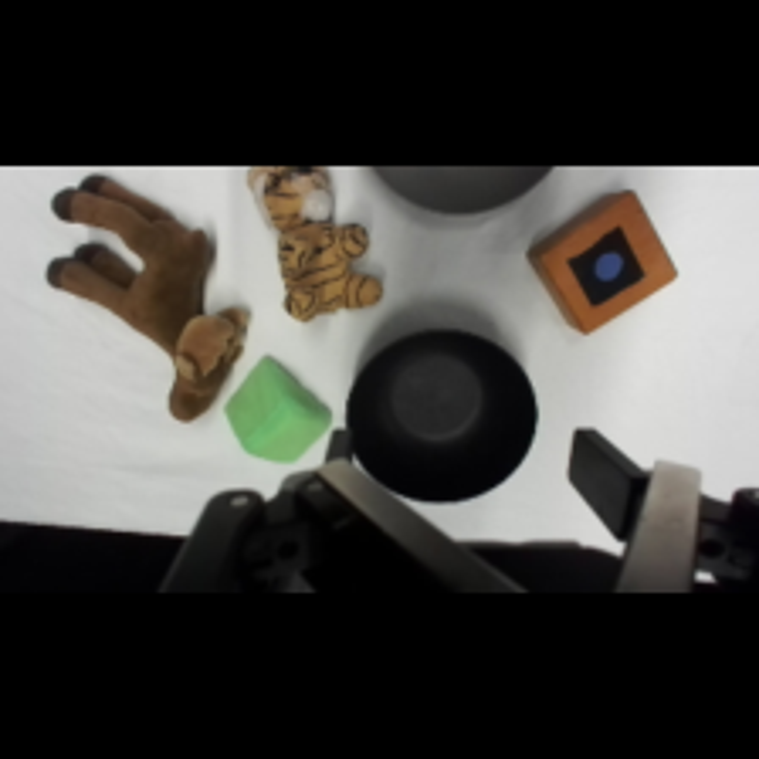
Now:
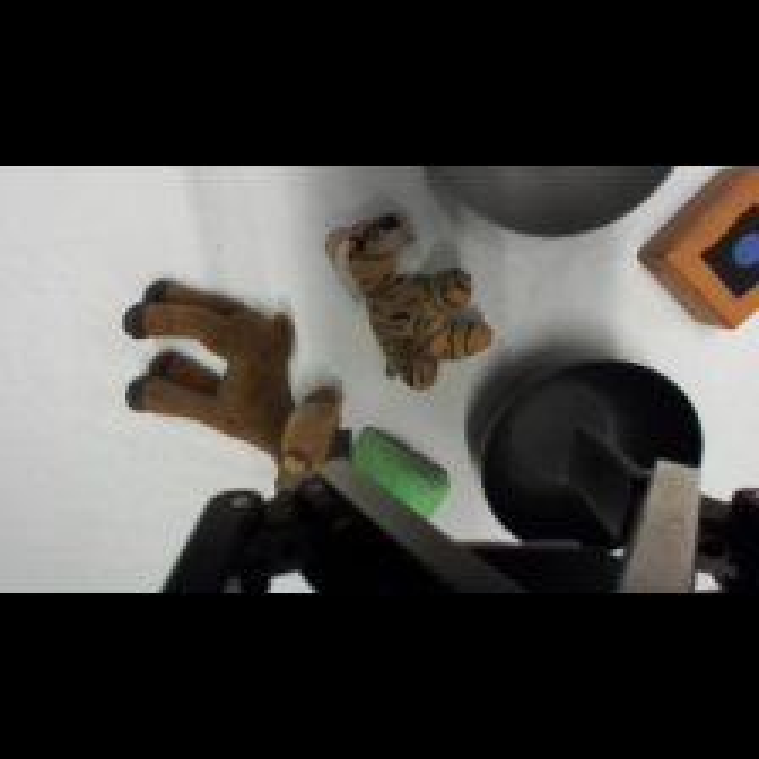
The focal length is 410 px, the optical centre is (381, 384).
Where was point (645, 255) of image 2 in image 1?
[532, 255]
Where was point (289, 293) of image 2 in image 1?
[215, 215]
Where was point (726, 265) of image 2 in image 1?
[588, 276]
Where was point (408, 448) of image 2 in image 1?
[301, 382]
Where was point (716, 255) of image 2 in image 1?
[581, 265]
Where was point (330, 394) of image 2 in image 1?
[235, 314]
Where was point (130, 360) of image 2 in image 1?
[58, 241]
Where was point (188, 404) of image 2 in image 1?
[100, 291]
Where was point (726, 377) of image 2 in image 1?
[584, 380]
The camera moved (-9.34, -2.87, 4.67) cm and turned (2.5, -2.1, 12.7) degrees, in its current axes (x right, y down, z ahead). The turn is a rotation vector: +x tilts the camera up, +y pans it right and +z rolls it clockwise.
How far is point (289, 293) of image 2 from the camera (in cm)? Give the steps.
Same point in image 1: (215, 215)
Lens distortion: small
Corrected for the turn = (215, 215) rotated by (-2.5, 2.1, -12.7) degrees = (204, 275)
Parallax in x = 204 - 289 = -85 px
Pixels from centre = 204 - 381 = -177 px
Depth = (focal length * move right - pixels from centre * move ahead) / parallax = (410 * (-9.34) - (-177) * 4.67) / (-85) = (-3829.4 - (-826.59)) / (-85) = -3002.81 / (-85) = 35.3 cm
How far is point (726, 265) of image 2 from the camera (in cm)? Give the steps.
Same point in image 1: (588, 276)
Lens distortion: small
Corrected for the turn = (588, 276) rotated by (-2.5, 2.1, -12.7) degrees = (577, 248)
Parallax in x = 577 - 726 = -149 px
Pixels from centre = 577 - 381 = 196 px
Depth = (focal length * move right - pixels from centre * move ahead) / parallax = (410 * (-9.34) - 196 * 4.67) / (-149) = (-3829.4 - 915.32) / (-149) = -4744.72 / (-149) = 31.8 cm
